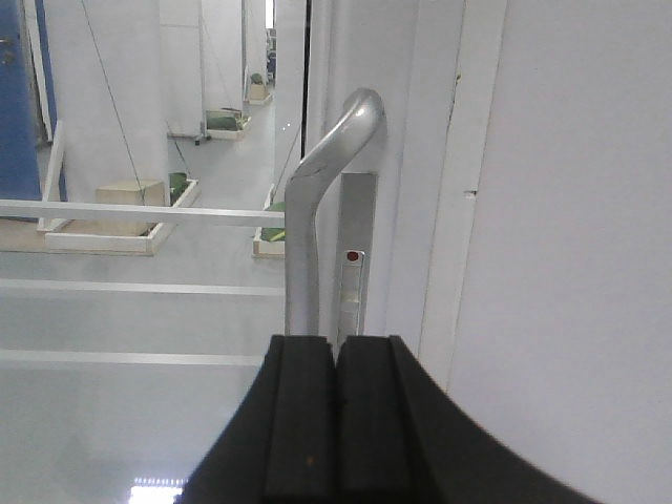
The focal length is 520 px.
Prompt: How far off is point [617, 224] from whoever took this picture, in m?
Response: Around 0.406 metres.

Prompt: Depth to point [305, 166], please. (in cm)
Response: Close to 33.1 centimetres.

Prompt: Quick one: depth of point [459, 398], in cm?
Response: 47.9 centimetres from the camera.

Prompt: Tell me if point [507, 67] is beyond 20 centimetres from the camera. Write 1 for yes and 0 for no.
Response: 1

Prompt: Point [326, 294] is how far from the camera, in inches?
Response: Its depth is about 16.8 inches.

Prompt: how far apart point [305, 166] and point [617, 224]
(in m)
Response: I'd say 0.254 metres.

